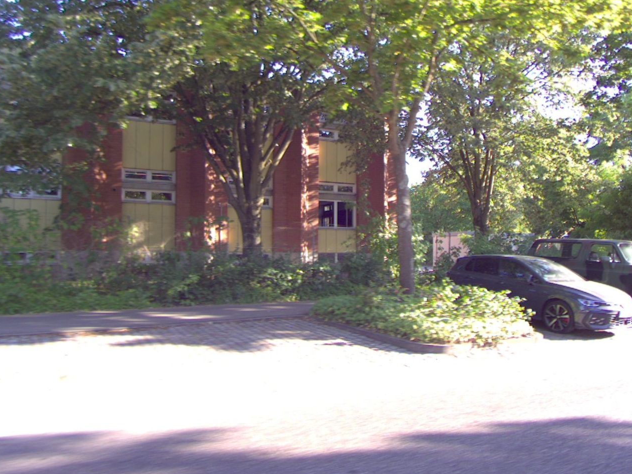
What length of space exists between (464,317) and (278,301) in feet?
17.0

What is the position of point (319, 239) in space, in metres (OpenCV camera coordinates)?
(0.21, 0.14, 25.95)

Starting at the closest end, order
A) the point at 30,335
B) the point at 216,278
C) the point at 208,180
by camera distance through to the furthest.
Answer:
1. the point at 30,335
2. the point at 216,278
3. the point at 208,180

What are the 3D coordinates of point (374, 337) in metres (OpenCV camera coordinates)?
(0.99, 1.65, 8.39)

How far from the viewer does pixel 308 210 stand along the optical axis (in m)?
25.4

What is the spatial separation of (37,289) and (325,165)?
17.2m

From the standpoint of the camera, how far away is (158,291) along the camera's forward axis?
12.4 m

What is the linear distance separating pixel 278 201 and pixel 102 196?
8132 millimetres

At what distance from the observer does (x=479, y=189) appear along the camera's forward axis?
23630mm

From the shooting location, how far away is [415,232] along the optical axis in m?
16.9

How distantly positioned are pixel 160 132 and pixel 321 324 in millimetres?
16305

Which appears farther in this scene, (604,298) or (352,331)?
(604,298)

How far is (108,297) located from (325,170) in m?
16.3

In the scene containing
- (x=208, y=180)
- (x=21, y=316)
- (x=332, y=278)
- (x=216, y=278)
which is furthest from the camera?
(x=208, y=180)

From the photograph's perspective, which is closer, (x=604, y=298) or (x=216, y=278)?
(x=604, y=298)

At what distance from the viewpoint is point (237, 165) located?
17.2 meters

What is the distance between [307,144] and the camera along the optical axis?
25.4 meters

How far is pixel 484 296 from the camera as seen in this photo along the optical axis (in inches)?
353

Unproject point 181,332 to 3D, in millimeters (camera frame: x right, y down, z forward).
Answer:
(-2336, 1598, 8447)

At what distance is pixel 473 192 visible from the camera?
23615 millimetres

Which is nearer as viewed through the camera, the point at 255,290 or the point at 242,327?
the point at 242,327

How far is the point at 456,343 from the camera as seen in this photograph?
784 centimetres

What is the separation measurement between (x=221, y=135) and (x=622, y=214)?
20939mm
